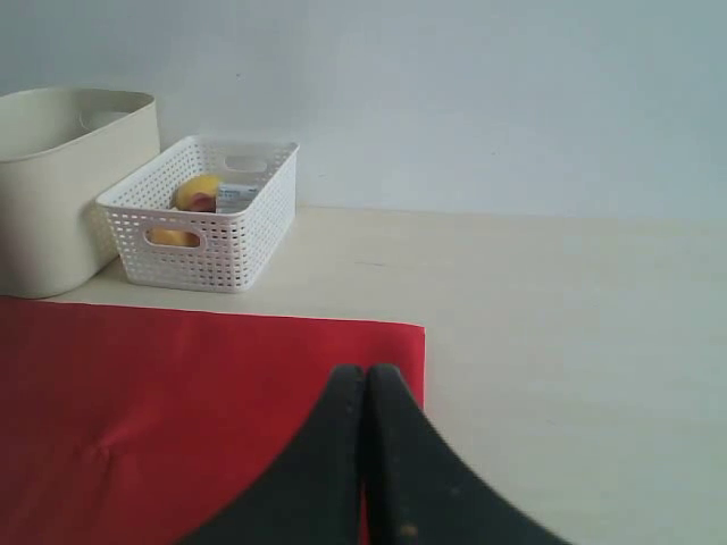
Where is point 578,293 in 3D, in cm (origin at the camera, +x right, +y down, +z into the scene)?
(21.2, 4.2, 55.0)

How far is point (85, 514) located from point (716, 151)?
0.692 metres

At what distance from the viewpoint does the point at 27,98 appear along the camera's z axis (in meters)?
0.654

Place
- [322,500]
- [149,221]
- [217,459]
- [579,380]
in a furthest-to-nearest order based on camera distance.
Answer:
[149,221] > [579,380] > [217,459] > [322,500]

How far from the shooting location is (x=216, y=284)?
54.4 cm

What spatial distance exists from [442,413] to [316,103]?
15.82 inches

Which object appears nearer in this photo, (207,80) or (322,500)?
(322,500)

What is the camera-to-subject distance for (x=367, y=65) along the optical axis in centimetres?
63.2

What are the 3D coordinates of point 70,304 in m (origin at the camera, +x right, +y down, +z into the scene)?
(-0.257, 0.049, 0.501)

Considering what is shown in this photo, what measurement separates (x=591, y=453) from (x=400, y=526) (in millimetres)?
366

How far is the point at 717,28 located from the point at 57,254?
685 millimetres

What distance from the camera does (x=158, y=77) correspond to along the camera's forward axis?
0.669 m

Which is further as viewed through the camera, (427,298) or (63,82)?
(63,82)

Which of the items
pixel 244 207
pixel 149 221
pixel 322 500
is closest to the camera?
pixel 322 500

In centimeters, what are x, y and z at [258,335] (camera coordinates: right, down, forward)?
(-8.5, 7.1, 46.3)

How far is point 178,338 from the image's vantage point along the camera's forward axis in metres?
0.463

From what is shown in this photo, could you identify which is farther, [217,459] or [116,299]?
[116,299]

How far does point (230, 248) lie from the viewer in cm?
51.9

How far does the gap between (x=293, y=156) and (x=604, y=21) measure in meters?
0.359

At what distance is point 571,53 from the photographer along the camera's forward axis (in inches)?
23.65

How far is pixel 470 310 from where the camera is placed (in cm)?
52.5

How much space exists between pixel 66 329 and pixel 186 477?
0.654 ft

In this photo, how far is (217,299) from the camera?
539 millimetres
